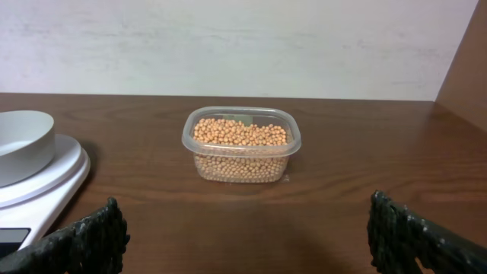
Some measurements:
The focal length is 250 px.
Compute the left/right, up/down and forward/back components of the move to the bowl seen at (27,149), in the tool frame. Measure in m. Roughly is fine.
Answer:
Shift 0.24 m to the left, 0.06 m down and 0.17 m forward.
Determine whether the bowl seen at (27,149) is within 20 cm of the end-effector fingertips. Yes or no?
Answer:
no
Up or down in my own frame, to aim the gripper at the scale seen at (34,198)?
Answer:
Shift down.
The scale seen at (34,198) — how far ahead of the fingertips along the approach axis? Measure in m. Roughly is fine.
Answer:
Approx. 0.16 m.
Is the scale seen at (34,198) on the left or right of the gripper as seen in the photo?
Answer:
Left, that's it.
